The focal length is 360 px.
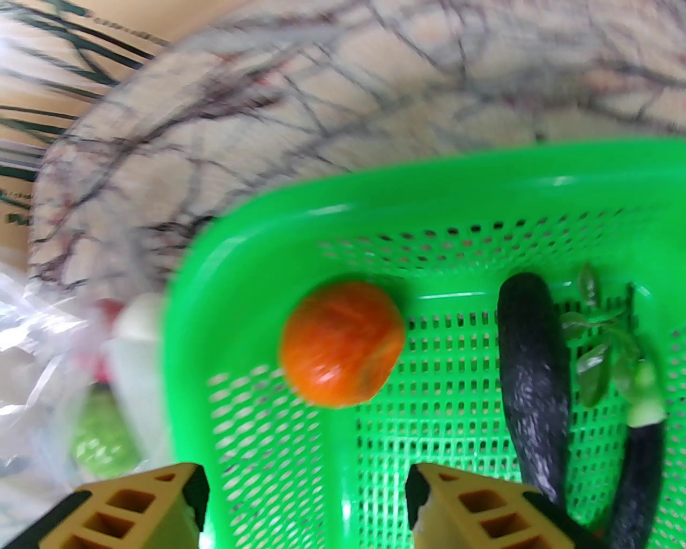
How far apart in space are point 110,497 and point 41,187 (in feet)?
1.958

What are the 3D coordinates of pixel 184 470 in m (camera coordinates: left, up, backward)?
(0.032, -0.049, -0.078)

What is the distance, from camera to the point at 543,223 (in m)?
0.092

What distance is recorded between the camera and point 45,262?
42.3 cm

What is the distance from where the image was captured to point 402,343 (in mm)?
161

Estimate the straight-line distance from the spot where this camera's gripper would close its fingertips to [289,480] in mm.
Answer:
101

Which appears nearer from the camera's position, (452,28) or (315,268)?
(315,268)

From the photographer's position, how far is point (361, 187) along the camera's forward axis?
10.0 centimetres

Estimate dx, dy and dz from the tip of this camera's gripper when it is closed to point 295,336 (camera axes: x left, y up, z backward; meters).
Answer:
(0.008, 0.024, -0.064)

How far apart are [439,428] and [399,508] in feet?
0.204

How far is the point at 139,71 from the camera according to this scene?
331mm

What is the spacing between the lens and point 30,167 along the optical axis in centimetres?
50.6

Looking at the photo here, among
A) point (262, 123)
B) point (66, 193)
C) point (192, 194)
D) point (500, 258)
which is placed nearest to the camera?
point (500, 258)

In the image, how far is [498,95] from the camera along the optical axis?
163 mm

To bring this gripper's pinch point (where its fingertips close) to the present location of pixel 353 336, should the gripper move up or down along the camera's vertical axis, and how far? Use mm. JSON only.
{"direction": "up", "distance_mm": 25}

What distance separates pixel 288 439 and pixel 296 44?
0.264 m

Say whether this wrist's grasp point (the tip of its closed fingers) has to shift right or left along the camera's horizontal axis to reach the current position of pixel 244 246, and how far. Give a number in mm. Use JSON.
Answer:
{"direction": "left", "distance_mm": 24}

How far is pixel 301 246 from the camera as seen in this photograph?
12.3 centimetres

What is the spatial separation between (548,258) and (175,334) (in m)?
0.157

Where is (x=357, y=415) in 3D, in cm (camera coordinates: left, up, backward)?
(-2.8, -7.9, -19.7)

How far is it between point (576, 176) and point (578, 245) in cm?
5.0

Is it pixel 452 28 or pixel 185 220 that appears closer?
pixel 452 28

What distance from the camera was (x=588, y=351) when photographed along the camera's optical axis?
132mm

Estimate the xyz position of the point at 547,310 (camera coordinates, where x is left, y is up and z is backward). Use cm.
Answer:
(-10.1, -1.4, -12.7)

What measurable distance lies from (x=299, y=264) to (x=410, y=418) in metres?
0.110

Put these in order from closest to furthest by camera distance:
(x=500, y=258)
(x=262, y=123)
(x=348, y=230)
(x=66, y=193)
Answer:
1. (x=348, y=230)
2. (x=500, y=258)
3. (x=262, y=123)
4. (x=66, y=193)

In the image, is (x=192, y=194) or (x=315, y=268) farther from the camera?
(x=192, y=194)
